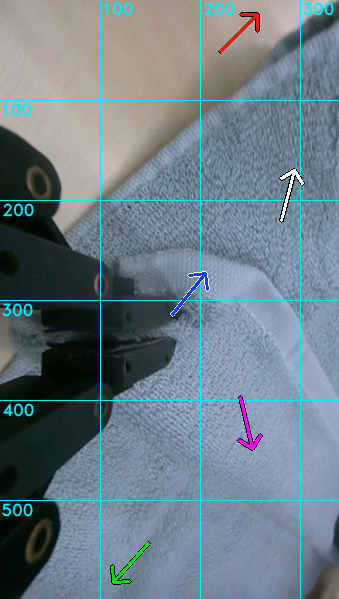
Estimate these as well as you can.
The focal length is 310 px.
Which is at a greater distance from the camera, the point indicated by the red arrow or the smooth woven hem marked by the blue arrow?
The point indicated by the red arrow
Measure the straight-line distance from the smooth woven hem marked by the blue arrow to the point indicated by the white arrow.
Around 2.5 inches
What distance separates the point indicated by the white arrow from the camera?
Around 5.1 inches
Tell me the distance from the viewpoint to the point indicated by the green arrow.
Around 6.5 inches
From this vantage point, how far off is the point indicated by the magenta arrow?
Around 7.4 inches
